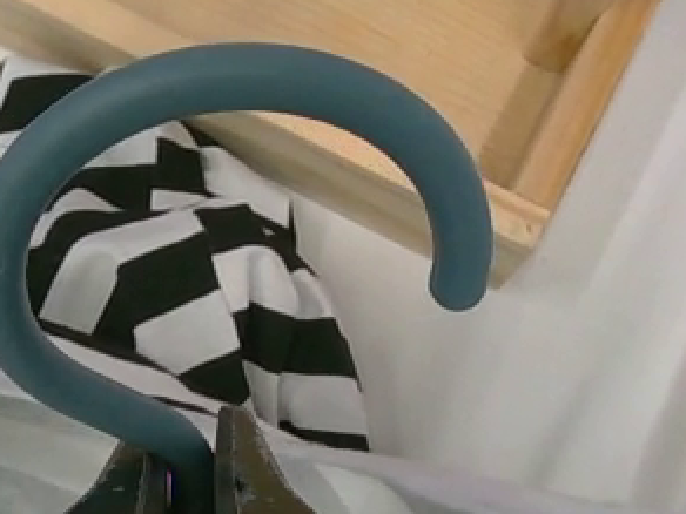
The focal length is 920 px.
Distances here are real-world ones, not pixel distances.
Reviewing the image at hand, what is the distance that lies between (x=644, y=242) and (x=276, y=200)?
0.489 ft

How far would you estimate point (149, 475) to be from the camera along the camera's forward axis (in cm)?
11.0

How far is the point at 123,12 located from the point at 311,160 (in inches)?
3.47

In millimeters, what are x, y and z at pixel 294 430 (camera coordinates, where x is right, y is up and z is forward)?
(-16, -58, 304)

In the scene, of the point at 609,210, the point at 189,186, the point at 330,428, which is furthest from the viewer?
the point at 609,210

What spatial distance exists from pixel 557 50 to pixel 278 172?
4.75 inches

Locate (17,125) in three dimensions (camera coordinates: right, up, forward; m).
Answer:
(-0.119, 0.048, 0.327)

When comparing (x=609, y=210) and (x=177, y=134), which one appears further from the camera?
(x=609, y=210)

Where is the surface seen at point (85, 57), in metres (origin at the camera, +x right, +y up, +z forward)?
(-0.100, 0.078, 0.351)

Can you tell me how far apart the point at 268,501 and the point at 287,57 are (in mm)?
49

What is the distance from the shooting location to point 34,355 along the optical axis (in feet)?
0.344

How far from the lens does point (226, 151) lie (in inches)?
14.48

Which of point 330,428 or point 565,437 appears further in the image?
point 565,437

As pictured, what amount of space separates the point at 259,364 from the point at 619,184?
0.592ft

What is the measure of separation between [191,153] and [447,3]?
134 mm

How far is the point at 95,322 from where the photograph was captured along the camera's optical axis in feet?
0.967

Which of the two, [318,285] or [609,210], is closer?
[318,285]

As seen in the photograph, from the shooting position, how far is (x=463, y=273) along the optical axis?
0.342 feet

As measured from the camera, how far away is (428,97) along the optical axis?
389 millimetres

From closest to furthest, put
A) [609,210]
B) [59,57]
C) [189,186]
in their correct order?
1. [189,186]
2. [59,57]
3. [609,210]

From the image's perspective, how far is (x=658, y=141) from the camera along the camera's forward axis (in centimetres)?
39.8

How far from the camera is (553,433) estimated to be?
1.171ft

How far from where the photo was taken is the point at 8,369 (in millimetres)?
106
